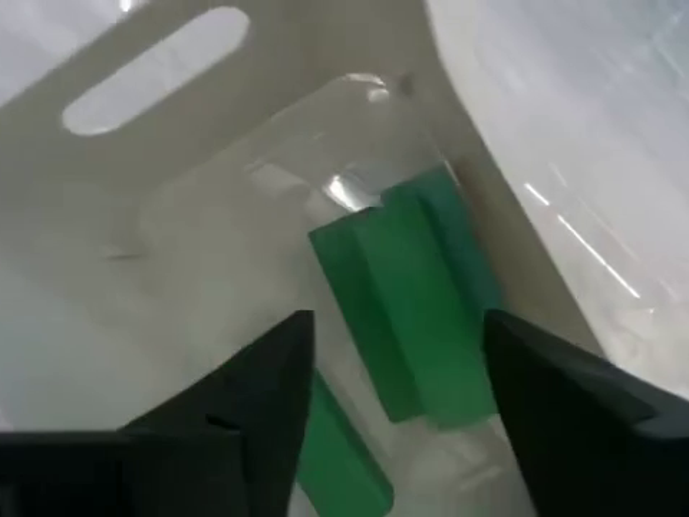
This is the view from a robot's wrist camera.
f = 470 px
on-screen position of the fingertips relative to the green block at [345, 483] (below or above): Above.
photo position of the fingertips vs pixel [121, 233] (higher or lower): Lower.
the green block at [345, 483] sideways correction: Left by 18 mm.
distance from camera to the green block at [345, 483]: 169 mm.
